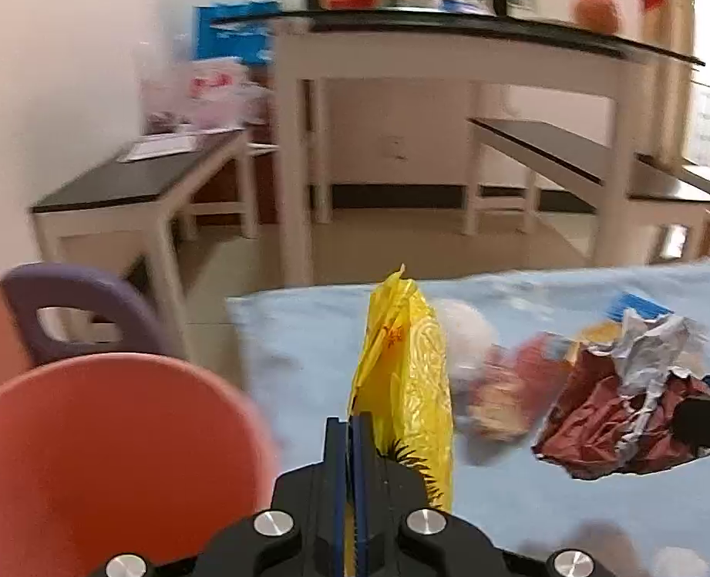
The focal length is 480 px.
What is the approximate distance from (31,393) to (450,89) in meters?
1.887

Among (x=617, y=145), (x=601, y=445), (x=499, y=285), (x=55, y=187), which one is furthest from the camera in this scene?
(x=55, y=187)

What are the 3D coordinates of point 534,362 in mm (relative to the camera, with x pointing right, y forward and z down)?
(110, 275, 45)

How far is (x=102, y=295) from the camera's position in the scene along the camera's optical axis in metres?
0.627

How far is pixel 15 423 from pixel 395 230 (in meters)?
1.658

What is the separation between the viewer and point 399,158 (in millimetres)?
1947

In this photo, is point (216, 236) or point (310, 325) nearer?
point (310, 325)

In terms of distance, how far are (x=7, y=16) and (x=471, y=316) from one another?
100.9 centimetres

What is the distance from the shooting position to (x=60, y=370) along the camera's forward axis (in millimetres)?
267

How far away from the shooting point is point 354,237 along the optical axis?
5.802ft

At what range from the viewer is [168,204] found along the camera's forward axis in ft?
2.949

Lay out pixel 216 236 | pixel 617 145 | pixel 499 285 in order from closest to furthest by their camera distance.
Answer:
pixel 499 285 < pixel 617 145 < pixel 216 236

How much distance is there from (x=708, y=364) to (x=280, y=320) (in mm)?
360

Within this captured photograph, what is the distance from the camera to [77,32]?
916 millimetres

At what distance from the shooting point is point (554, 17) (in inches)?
64.60

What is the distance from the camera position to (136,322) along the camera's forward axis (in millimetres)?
648

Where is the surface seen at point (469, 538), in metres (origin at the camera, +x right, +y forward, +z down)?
(0.020, 0.071, 0.042)

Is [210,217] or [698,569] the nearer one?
[698,569]

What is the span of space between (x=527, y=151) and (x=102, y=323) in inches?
46.92

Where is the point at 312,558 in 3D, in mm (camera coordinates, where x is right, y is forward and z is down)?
(-7, 72, 46)

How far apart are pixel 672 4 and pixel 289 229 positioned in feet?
11.526

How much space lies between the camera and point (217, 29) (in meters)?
1.559

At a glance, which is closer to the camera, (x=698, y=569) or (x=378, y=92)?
(x=698, y=569)
